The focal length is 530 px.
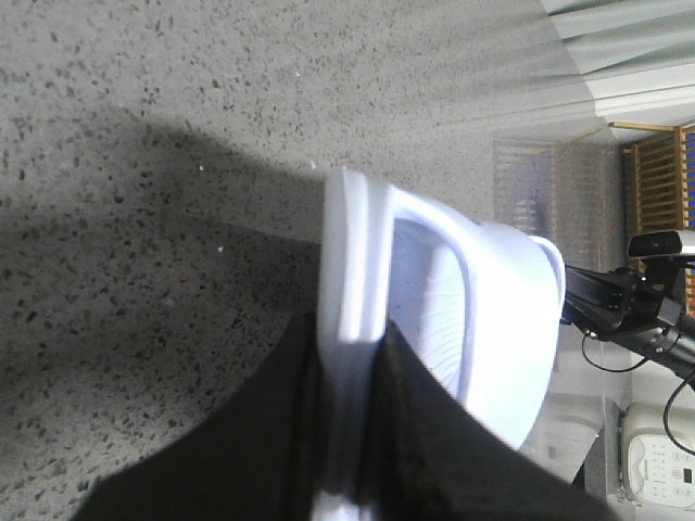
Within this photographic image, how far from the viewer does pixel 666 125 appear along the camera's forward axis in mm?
1287

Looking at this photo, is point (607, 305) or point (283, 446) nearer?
point (283, 446)

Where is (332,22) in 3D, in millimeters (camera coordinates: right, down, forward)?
(-8, -107, 266)

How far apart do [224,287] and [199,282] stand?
1.2cm

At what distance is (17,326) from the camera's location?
0.14 metres

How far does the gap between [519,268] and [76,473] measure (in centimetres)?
15.9

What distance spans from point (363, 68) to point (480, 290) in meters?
0.17

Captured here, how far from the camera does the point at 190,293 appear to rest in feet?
0.60

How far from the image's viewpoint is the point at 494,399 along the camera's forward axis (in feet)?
0.61

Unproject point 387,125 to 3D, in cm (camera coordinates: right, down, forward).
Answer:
(2.3, -6.5, 31.4)

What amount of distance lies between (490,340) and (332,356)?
8.6 centimetres

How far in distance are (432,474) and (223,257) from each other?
5.75 inches

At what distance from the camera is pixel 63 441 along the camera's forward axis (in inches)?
5.68

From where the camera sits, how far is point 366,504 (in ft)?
0.34

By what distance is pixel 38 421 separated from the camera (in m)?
0.14

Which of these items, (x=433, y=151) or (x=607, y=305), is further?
(x=607, y=305)

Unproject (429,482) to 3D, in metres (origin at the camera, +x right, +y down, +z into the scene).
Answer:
(0.009, 0.029, 0.062)

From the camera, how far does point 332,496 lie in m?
0.11

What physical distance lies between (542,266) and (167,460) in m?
0.20

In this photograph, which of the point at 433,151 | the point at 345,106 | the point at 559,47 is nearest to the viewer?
the point at 345,106

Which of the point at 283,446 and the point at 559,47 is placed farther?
the point at 559,47

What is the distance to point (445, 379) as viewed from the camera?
17.5cm

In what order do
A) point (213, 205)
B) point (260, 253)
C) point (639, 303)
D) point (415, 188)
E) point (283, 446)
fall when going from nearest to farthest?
point (283, 446)
point (213, 205)
point (260, 253)
point (415, 188)
point (639, 303)
